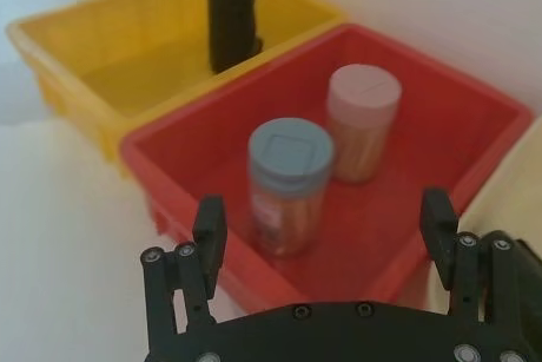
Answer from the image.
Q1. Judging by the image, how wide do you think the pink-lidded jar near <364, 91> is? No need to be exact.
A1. 43 mm

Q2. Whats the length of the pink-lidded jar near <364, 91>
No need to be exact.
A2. 88 mm

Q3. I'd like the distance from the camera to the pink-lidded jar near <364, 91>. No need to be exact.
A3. 317 mm

